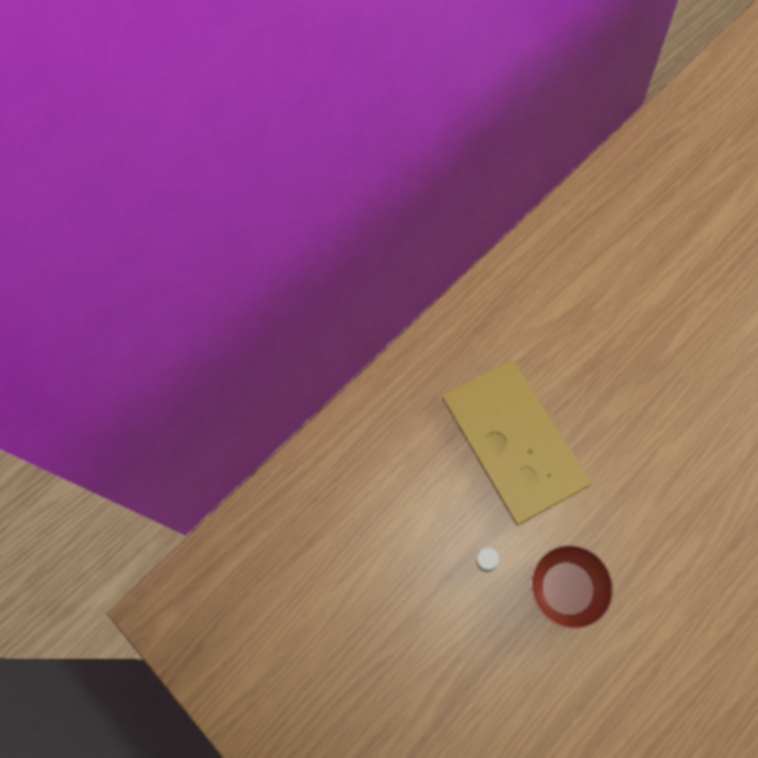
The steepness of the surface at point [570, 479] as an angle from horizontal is 0 deg.
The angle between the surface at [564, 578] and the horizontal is 0 deg.
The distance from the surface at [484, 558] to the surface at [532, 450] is 0.131 m.
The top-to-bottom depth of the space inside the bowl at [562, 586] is 0.027 m.
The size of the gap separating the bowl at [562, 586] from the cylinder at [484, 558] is 0.035 m.
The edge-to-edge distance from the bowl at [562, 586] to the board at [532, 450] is 0.041 m.
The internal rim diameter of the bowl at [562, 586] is 0.079 m.
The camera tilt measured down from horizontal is 68 deg.
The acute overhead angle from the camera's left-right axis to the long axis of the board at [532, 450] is 63 deg.
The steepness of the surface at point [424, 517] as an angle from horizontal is 0 deg.
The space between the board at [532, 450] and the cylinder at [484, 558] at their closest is 0.038 m.
